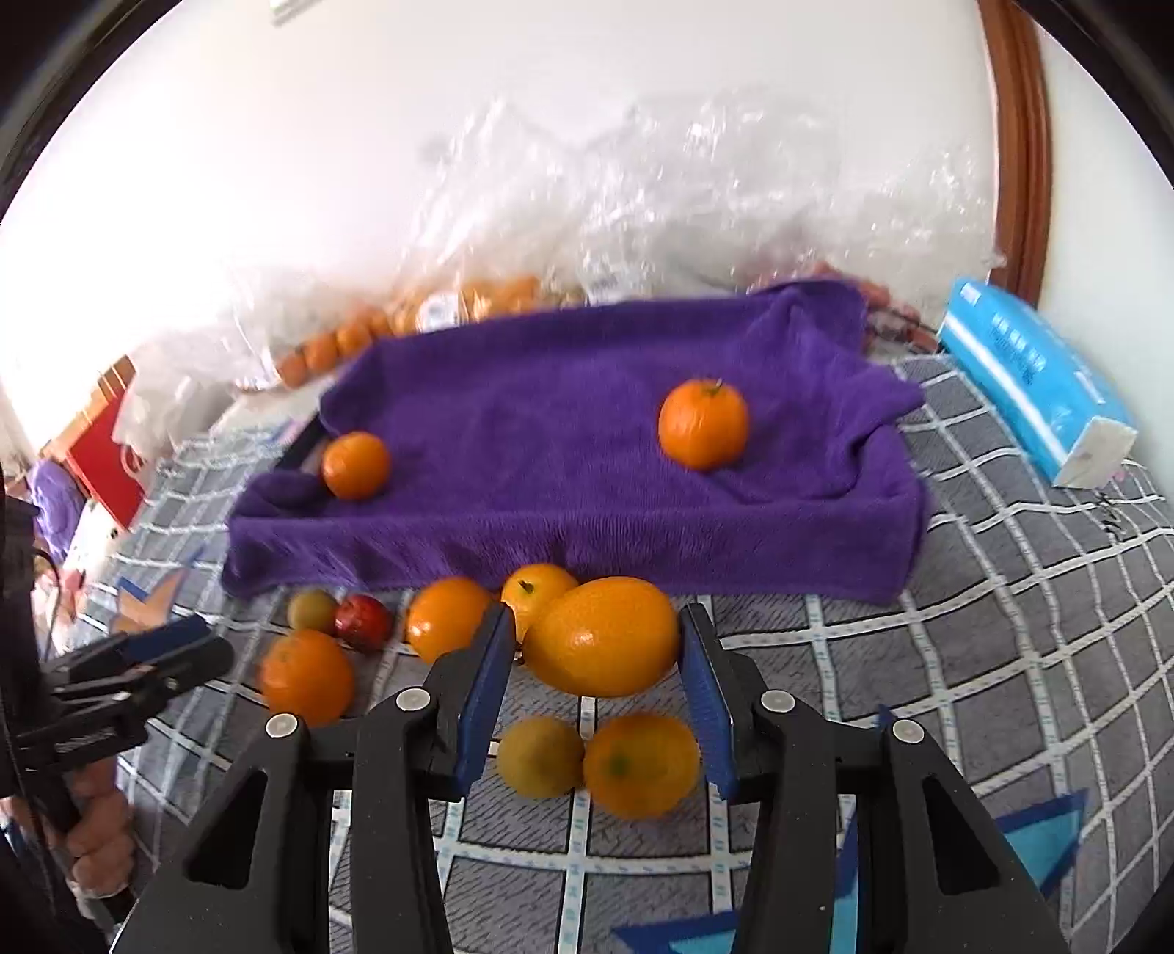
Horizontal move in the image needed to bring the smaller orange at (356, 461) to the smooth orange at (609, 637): right.
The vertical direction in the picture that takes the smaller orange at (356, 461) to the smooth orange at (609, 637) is down.
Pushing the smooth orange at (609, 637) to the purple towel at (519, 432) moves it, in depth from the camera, farther
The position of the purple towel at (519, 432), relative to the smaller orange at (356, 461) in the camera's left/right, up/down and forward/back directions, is 3.4 inches right, 0.7 inches up and 1.3 inches forward.
